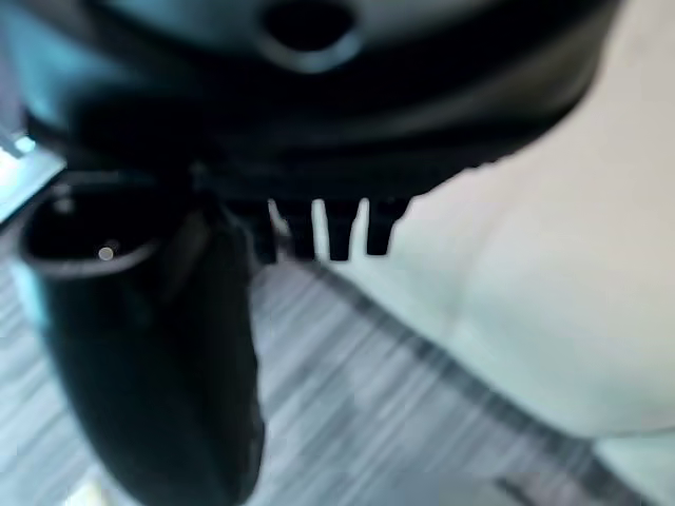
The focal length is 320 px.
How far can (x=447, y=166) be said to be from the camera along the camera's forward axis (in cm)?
7.1

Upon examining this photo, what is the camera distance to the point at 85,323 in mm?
58

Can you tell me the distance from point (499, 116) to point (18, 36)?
0.08m

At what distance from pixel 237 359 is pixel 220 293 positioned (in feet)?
0.07

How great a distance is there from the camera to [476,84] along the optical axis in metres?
0.05

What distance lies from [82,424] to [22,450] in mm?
1187

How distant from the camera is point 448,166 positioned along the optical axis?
0.07m

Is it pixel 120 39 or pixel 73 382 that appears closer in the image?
pixel 120 39

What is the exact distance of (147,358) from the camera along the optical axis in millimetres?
65

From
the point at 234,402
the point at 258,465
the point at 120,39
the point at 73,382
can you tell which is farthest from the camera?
the point at 258,465

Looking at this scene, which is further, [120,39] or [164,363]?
[164,363]

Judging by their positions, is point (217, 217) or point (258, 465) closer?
point (217, 217)

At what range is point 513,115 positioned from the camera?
0.204ft

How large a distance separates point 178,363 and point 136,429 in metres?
0.02

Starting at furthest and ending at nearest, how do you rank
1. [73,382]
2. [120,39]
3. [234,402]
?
1. [234,402]
2. [73,382]
3. [120,39]

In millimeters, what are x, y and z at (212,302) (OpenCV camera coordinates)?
(-28, 9, 71)

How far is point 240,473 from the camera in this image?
101 millimetres

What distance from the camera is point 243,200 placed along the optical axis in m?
0.08

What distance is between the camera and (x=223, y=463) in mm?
91

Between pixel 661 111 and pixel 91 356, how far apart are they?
374mm

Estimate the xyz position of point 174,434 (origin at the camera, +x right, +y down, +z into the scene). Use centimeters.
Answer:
(-3.9, 4.1, 7.6)

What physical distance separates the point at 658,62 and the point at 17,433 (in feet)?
4.76

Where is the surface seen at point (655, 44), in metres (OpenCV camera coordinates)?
(0.286, -0.197, 0.276)
